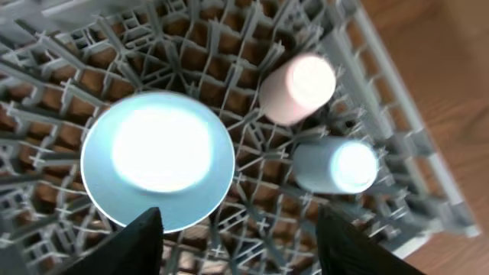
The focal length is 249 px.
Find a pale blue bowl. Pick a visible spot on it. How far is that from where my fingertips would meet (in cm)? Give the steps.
Where the fingertips would meet: at (241, 227), depth ≈ 9.5 cm
Pale blue bowl: at (157, 160), depth ≈ 22.6 cm
Forward = object depth - fingertip depth = 22.6 - 9.5 = 13.1 cm
Right of the fingertips ≈ -7.7 cm
Down from the fingertips ≈ -1.3 cm
Straight-line distance = √(forward² + right² + down²) = √(13.1² + (-7.7)² + (-1.3)²) = 15.3 cm
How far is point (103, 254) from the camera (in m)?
0.064
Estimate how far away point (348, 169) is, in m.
0.257
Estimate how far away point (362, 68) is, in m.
0.319
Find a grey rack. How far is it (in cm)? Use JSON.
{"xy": [252, 221], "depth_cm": 33.0}
